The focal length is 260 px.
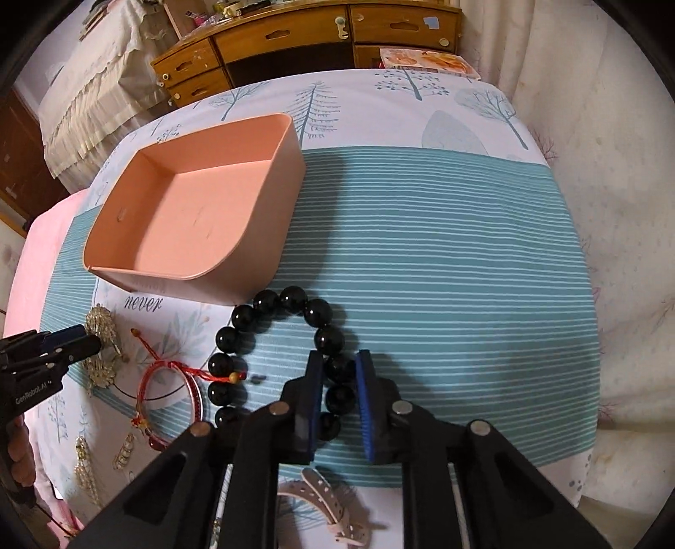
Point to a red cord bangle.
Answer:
(177, 380)

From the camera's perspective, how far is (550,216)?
14.3cm

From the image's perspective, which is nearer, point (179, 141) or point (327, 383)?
point (327, 383)

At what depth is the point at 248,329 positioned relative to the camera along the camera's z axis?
0.140 metres

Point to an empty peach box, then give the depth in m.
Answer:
(198, 207), 0.184 m

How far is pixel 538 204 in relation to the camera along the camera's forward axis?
148mm

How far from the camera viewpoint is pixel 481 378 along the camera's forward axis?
0.387 feet

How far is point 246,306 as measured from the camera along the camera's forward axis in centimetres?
14.1

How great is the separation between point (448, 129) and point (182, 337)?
273 mm

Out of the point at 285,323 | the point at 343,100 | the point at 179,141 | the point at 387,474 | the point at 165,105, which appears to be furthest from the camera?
the point at 165,105

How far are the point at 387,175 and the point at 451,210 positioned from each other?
5.2cm

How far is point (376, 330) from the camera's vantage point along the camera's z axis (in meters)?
0.135

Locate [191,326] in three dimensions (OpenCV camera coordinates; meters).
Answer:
(-0.098, 0.024, 0.150)

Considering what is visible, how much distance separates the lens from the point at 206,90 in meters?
0.737

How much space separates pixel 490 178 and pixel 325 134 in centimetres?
14.2

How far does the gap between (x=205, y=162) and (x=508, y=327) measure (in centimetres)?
26.7

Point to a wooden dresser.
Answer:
[295, 38]

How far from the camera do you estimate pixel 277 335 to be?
0.141 metres

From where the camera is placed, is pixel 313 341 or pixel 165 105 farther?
pixel 165 105

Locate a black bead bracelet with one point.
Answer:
(295,300)

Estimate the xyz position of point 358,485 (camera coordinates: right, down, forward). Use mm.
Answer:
(11, 102, 107)
